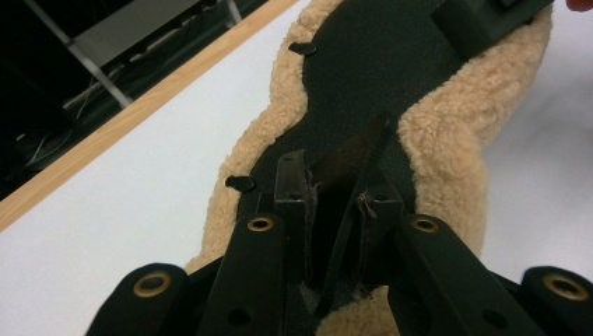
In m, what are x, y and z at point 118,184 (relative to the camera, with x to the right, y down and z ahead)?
(-0.168, 0.015, 0.284)

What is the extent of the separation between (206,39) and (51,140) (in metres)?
0.992

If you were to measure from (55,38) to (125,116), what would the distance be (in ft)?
4.304

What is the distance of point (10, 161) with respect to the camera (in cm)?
141.6

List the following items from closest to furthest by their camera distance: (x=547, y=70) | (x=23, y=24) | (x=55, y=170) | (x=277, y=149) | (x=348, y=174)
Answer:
1. (x=348, y=174)
2. (x=277, y=149)
3. (x=547, y=70)
4. (x=55, y=170)
5. (x=23, y=24)

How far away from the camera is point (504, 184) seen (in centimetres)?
18.2

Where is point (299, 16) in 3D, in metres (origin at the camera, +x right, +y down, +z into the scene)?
(0.002, -0.090, 0.180)

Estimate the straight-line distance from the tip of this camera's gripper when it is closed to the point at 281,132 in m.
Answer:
0.052

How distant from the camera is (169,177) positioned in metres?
0.269

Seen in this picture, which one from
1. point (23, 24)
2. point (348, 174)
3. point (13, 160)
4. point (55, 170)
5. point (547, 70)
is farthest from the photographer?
point (13, 160)

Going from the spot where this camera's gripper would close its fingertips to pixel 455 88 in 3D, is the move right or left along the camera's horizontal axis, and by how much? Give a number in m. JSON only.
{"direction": "right", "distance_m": 0.049}

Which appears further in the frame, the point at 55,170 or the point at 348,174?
the point at 55,170

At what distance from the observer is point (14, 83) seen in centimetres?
122.7

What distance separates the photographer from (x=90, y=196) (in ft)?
0.935

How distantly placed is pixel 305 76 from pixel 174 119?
20.5cm

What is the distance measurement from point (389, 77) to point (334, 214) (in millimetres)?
77

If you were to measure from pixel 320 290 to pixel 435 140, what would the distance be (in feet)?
0.193

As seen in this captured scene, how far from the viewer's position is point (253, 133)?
16.2 cm

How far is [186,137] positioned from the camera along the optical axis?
0.295 metres

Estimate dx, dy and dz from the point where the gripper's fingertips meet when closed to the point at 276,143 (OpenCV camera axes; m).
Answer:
(-0.020, -0.015, 0.044)

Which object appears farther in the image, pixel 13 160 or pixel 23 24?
pixel 13 160

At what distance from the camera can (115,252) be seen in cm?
23.5

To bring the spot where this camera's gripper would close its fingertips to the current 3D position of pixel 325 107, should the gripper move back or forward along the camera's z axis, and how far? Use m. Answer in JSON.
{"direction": "forward", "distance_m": 0.036}

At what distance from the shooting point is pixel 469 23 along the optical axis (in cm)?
12.3

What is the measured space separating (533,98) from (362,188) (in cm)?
20.4

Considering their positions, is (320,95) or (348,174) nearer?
(348,174)

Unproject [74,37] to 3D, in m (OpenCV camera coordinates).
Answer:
(-0.978, -0.578, 1.327)
